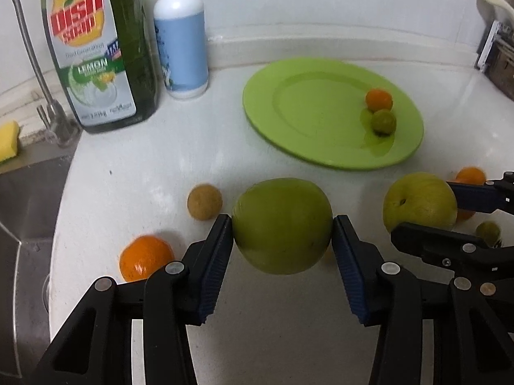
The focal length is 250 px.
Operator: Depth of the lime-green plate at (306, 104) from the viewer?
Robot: 30.7 centimeters
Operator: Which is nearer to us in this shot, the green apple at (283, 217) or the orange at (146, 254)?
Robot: the green apple
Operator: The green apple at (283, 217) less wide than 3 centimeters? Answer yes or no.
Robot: no
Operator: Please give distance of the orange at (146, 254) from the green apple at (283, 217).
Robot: 9.5 centimeters
